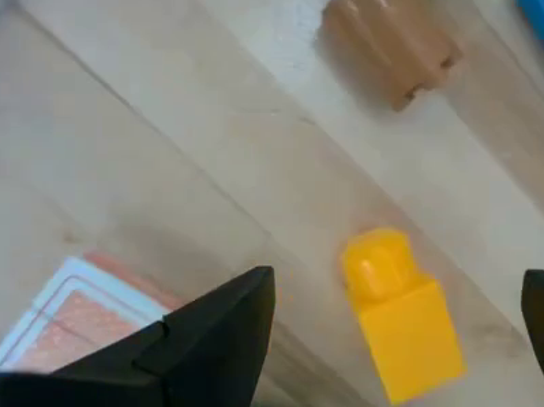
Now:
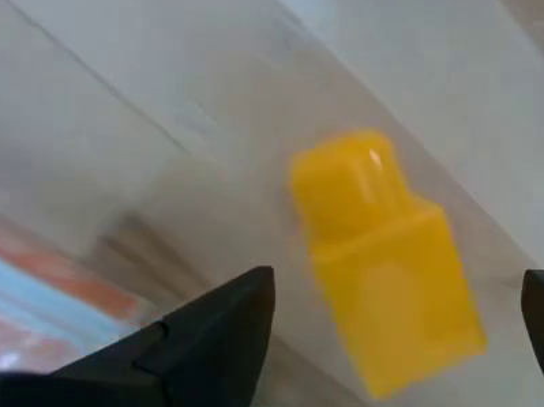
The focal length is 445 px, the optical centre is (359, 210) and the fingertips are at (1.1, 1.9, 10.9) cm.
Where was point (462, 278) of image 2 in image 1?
[453, 328]
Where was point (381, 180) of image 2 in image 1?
[400, 261]
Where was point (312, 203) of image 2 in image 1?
[356, 274]
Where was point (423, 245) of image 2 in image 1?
[429, 307]
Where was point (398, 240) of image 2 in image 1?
[415, 304]
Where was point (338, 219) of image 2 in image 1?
[373, 286]
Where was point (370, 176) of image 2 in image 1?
[393, 258]
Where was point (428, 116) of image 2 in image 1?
[431, 216]
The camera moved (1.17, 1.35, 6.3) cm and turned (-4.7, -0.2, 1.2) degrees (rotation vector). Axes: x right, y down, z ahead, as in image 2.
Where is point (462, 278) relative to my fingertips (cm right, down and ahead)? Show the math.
Same point in image 1: (453, 328)
Lens distortion: small, but the shift is too small to rely on once the turn is undone
Estimated depth ≈ 10.1 cm
Right of the camera = (x - centre x) * depth / focal length = (462 - 359) * 10.1 / 445 = 2.3 cm
Down from the camera = (y - centre y) * depth / focal length = (278 - 210) * 10.1 / 445 = 1.5 cm
Offset = (right, down, depth) - fingertips = (2.3, 1.5, 10.1) - (1.1, 1.9, 10.9) = (1.2, -0.4, -0.8) cm
Is that point where the fingertips would close? yes
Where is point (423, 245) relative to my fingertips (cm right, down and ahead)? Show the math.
Same point in image 1: (429, 307)
Lens distortion: small
Without the rotation = (429, 307) rotated by (4.7, 0.2, -1.2) degrees = (431, 268)
Disparity in y = 268 - 245 = 23 px
Pixels from centre = 268 - 210 = 58 px
Depth = (focal length * move down - pixels from centre * move ahead) / disparity = (445 * 1.35 - 58 * 6.3) / 23 = (600.75 - 365.4) / 23 = 235.35 / 23 = 10.2 cm
Right of the camera = (x - centre x) * depth / focal length = (423 - 359) * 10.2 / 445 = 1.5 cm
Down from the camera = (y - centre y) * depth / focal length = (245 - 210) * 10.2 / 445 = 0.8 cm
Offset = (right, down, depth) - fingertips = (1.5, 0.8, 10.2) - (1.1, 1.9, 10.9) = (0.4, -1.1, -0.7) cm
Is that point where the fingertips would close? maybe
